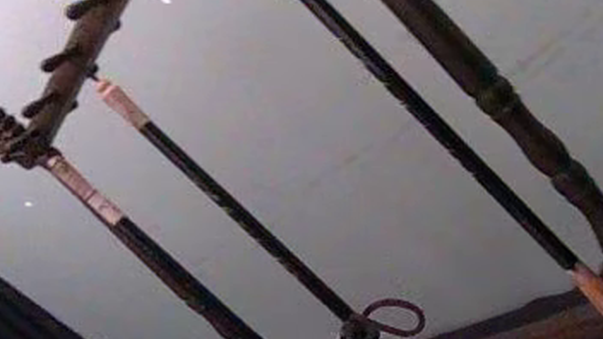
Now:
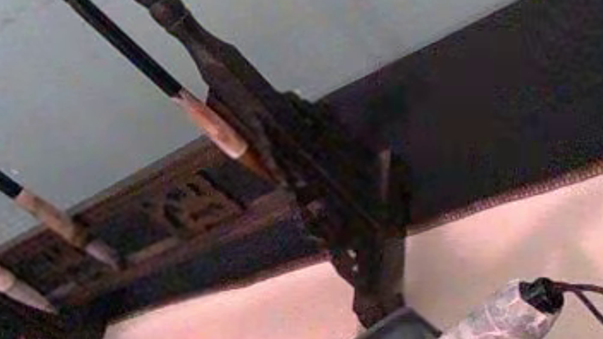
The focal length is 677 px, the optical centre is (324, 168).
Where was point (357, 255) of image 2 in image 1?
out of view
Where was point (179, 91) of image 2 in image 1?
[574, 264]
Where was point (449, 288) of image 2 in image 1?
out of view
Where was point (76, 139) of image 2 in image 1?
[401, 271]
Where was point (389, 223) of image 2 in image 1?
out of view
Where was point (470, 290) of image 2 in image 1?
out of view
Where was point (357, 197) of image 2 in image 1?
out of view
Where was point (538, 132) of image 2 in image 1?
out of view
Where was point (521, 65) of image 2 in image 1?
out of view
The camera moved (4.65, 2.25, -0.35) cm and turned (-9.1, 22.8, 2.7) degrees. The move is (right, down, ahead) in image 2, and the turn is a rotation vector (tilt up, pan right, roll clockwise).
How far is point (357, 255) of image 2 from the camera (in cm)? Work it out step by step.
In image 1: out of view, so can't triangulate
Depth ≈ 30.2 cm
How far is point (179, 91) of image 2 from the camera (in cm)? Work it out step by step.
In image 1: (574, 264)
Lens distortion: small
Corrected for the turn = (574, 264) rotated by (9.1, -22.8, -2.7) degrees = (294, 147)
Disparity in x = 294 - 179 = 115 px
Pixels from centre = 294 - 324 = -30 px
Depth = (focal length * move right - pixels from centre * move ahead) / disparity = (677 * 4.65 - (-30) * (-0.35)) / 115 = (3148.05 - 10.5) / 115 = 3137.55 / 115 = 27.3 cm
